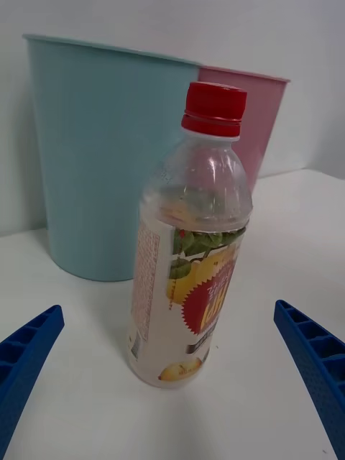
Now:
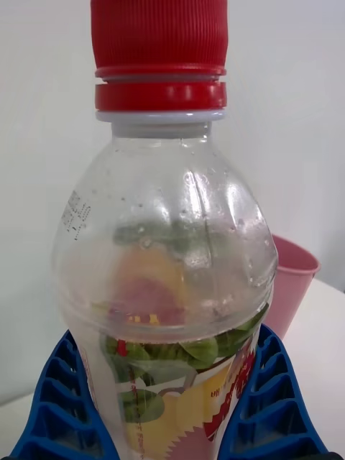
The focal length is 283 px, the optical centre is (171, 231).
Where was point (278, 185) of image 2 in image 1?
[253, 17]
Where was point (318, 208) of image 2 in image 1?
[312, 69]
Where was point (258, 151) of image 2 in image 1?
out of view
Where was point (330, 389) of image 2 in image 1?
[315, 241]
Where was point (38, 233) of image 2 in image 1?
out of view
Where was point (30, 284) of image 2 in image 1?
out of view
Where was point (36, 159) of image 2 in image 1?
out of view
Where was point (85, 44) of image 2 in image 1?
out of view
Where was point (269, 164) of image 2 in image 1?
out of view
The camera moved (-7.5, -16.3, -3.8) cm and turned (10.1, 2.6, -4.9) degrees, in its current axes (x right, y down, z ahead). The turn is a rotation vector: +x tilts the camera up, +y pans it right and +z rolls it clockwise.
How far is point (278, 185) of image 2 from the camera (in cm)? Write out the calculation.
Same point in image 1: (253, 17)
Lens distortion: small
Without the rotation = (253, 17) rotated by (-10.1, -2.6, 4.9) degrees = (246, 95)
Shift in y = 95 − 185 = -90 px
Pixels from centre = 95 − 231 = -136 px
Depth = (focal length × move down − pixels from centre × move ahead) / shift = (283 × (-16.3) − (-136) × (-3.8)) / (-90) = (-4612.9 − 516.8) / (-90) = -5129.7 / (-90) = 57.0 cm
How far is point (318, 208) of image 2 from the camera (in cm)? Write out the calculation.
Same point in image 1: (312, 69)
Lens distortion: small
Without the rotation = (312, 69) rotated by (-10.1, -2.6, 4.9) degrees = (297, 143)
Shift in y = 143 − 208 = -65 px
Pixels from centre = 143 − 231 = -88 px
Depth = (focal length × move down − pixels from centre × move ahead) / shift = (283 × (-16.3) − (-88) × (-3.8)) / (-65) = (-4612.9 − 334.4) / (-65) = -4947.3 / (-65) = 76.1 cm
